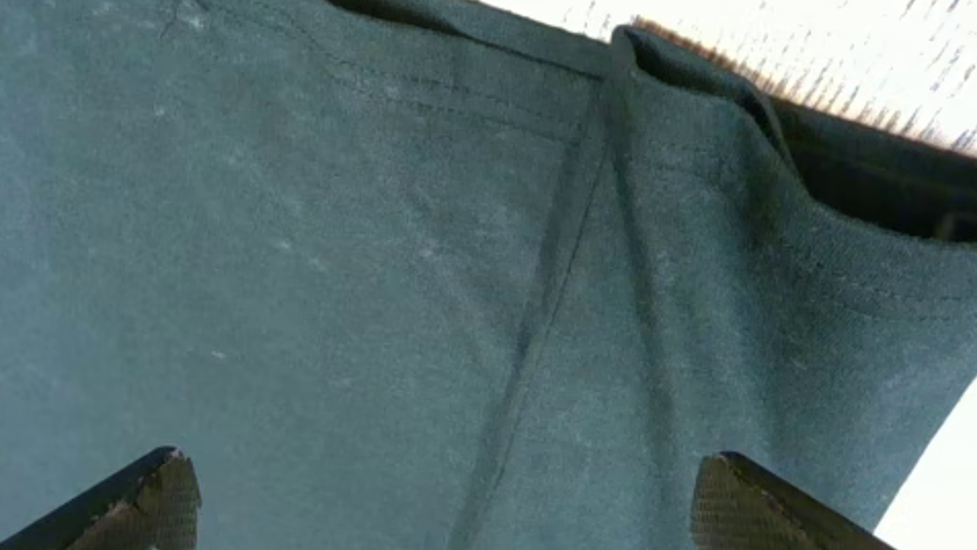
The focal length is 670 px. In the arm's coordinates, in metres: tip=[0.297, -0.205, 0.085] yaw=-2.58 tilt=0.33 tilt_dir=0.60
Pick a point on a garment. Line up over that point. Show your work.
Garment: at (352, 234)
Going straight down, the gripper lands at: (559, 233)
Offset right in the picture ≈ -0.061 m
Offset up in the picture ≈ -0.010 m
Picture right, in the arm's axes = (cos(yaw), sin(yaw)) = (cos(-2.58), sin(-2.58)) = (-0.846, -0.533)
Picture up, in the arm's axes = (-sin(yaw), cos(yaw)) = (0.533, -0.846)
Move = offset right × picture right + offset up × picture up = -0.061 × (-0.846, -0.533) + (-0.010) × (0.533, -0.846) = (0.046, 0.041) m
Goal = tip + move = (0.297, -0.205) + (0.046, 0.041) = (0.343, -0.164) m
Length of the move = √(0.046² + 0.041²) = 0.062 m
Lined up before the move (within 0.02 m)? 0.062 ≥ 0.02, so no
